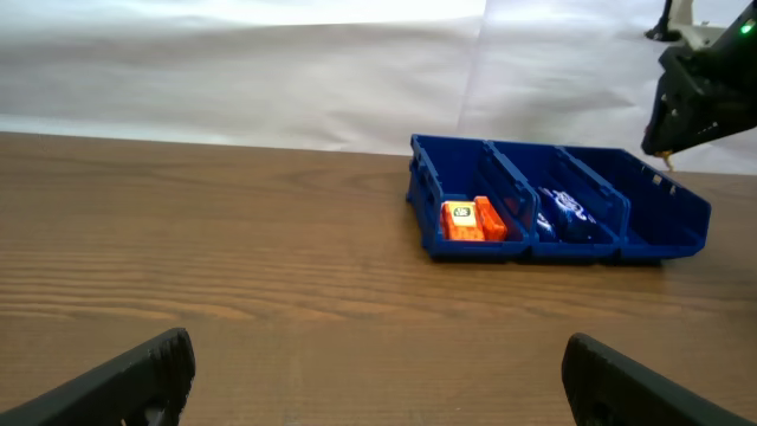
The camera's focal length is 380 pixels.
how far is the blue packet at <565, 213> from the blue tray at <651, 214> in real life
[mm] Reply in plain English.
The actual distance between the blue tray at <651, 214> and the blue packet at <565, 213> is close to 137 mm.
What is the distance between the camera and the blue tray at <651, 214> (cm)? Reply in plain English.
The blue tray at <651, 214> lies at roughly 45.7 cm from the camera.
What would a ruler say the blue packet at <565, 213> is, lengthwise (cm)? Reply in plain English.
The real-world length of the blue packet at <565, 213> comes to approximately 8.7 cm.
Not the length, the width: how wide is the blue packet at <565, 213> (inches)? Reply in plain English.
From the image, the width of the blue packet at <565, 213> is estimated at 1.4 in.
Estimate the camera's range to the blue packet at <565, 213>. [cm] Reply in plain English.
The depth of the blue packet at <565, 213> is 40.9 cm.
